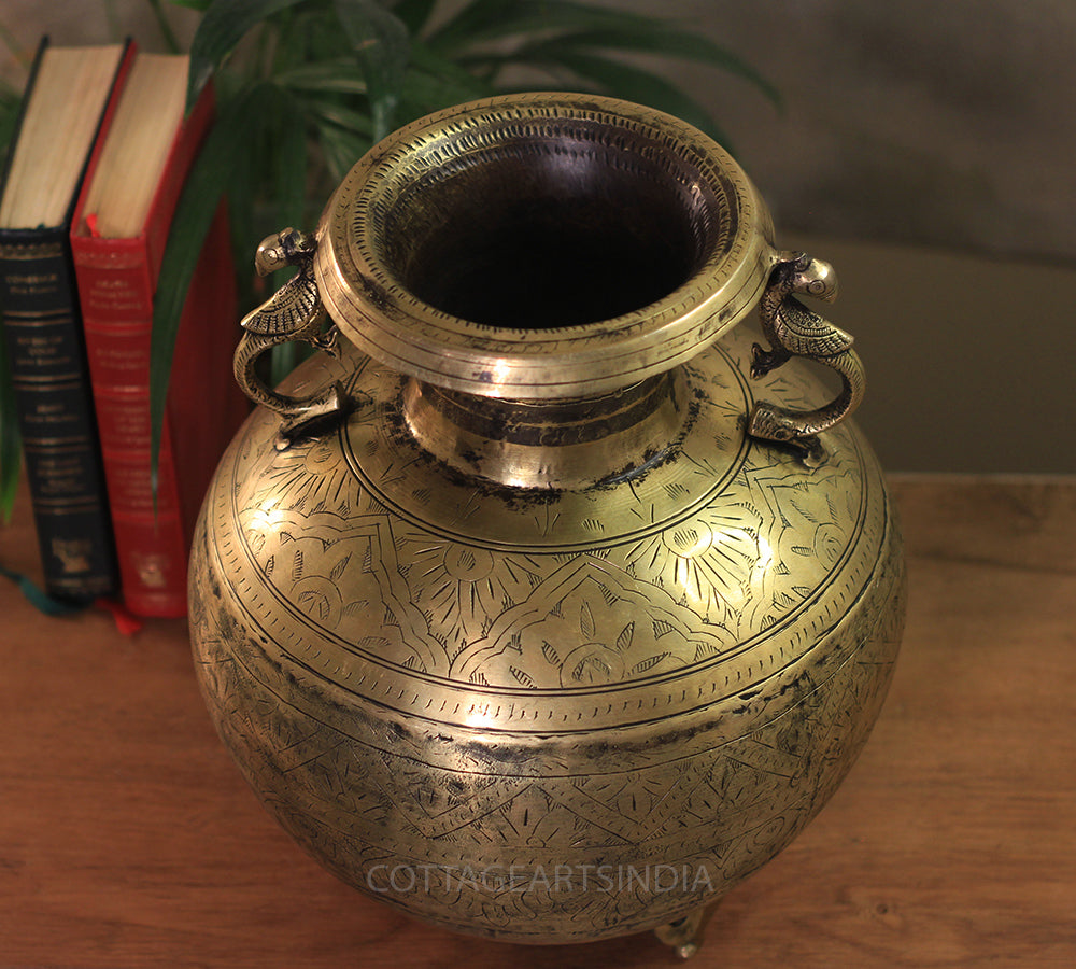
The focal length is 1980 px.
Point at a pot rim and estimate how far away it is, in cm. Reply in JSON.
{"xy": [553, 347], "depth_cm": 57.4}
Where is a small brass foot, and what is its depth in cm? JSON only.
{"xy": [684, 932], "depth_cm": 76.0}
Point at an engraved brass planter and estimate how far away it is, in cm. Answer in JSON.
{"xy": [546, 528], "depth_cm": 62.9}
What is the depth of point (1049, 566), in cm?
92.0
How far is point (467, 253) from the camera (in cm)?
67.9
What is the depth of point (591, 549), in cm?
62.6
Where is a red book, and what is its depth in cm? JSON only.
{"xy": [127, 329], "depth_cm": 81.5}
